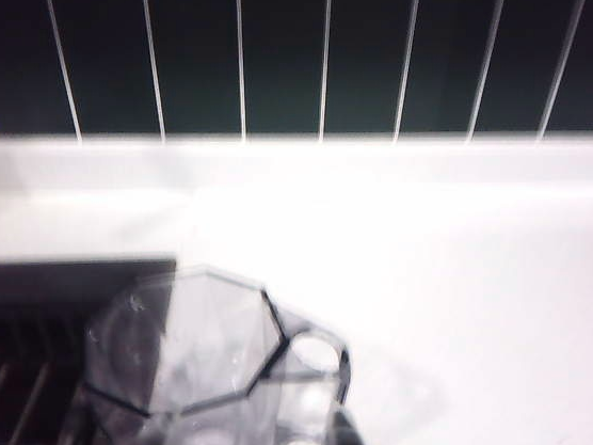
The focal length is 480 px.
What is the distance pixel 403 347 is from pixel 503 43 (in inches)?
12.18

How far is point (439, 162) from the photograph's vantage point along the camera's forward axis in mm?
501

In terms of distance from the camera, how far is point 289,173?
1.615 ft

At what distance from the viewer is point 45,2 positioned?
0.41 metres

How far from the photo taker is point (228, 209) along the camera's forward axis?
473mm

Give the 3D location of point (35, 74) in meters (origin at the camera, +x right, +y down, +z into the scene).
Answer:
(-0.229, -0.130, 0.433)

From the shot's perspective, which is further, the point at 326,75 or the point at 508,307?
the point at 326,75

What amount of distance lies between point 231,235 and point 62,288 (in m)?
0.14

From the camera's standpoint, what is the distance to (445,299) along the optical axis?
36.6 centimetres

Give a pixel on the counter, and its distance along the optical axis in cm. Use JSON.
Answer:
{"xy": [466, 299], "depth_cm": 36.7}

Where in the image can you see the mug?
(194, 388)

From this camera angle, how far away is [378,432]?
267mm

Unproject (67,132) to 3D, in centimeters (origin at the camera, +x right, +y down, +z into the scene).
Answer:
(-21.5, -8.4, 46.3)

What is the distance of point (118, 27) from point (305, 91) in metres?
0.17

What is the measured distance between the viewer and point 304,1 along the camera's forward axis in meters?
0.42

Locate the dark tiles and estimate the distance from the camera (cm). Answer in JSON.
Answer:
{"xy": [274, 52], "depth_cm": 44.3}

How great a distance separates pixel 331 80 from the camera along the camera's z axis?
46.0 centimetres

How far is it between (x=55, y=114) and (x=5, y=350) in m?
0.21

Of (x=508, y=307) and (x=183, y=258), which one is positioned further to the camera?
(x=183, y=258)

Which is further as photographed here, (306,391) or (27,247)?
(27,247)
